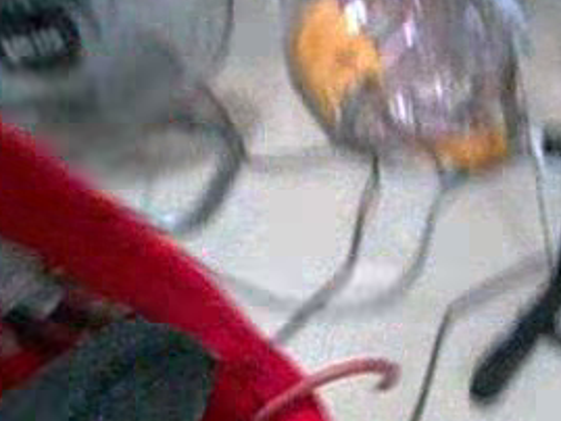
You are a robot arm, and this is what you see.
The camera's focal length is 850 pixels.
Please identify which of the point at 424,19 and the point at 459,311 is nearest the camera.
point at 459,311

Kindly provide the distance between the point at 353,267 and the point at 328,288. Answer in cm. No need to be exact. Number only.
5

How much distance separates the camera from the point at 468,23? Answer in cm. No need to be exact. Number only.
116

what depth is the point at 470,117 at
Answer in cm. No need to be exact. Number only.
112

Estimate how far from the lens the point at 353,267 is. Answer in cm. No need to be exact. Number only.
112

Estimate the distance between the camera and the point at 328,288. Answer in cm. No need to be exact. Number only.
110

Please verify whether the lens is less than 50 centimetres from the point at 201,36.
No

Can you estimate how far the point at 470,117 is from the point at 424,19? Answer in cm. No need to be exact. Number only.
18

